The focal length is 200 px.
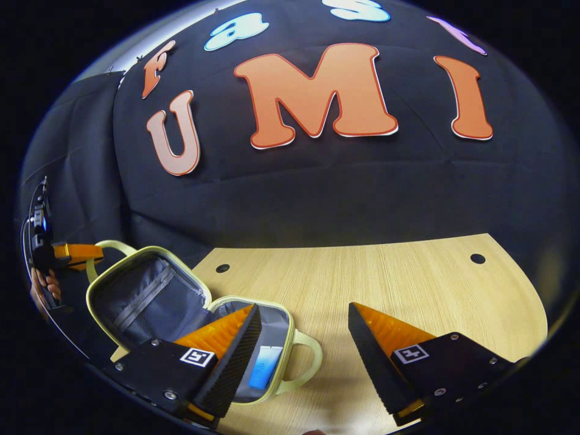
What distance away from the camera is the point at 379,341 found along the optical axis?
0.079 m

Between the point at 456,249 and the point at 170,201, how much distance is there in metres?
0.995

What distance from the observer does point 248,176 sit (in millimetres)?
511

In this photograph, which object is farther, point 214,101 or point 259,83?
point 214,101

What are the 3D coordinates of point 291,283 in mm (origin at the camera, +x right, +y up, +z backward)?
(2, -202, -502)

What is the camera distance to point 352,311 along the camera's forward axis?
134 millimetres

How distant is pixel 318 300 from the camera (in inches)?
16.67

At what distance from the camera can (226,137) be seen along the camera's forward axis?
46.0 centimetres

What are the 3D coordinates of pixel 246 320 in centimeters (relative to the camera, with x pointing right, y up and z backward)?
(-3.2, -8.1, -11.7)

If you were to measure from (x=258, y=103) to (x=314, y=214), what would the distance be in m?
0.368

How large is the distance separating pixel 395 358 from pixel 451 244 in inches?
24.17

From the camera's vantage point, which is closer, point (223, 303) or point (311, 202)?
point (223, 303)

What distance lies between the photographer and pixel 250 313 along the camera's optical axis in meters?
0.128

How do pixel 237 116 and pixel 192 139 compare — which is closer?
pixel 237 116

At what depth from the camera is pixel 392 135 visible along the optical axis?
35.6 cm

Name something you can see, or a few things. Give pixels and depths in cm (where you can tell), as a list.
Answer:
- wooden table (395, 284): 40.4 cm
- lid handle (109, 248)
- suitcase (152, 297)

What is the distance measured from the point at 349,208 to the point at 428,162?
0.828ft

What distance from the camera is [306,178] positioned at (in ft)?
1.566
